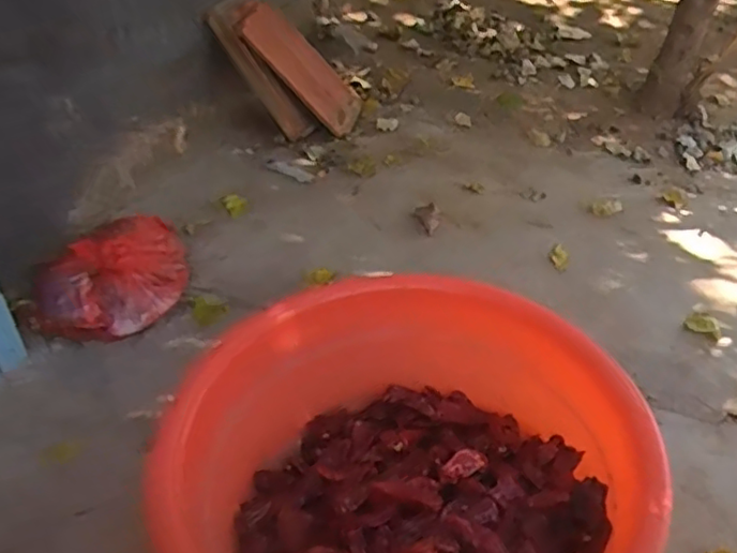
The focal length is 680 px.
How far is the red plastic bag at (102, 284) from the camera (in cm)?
123.1
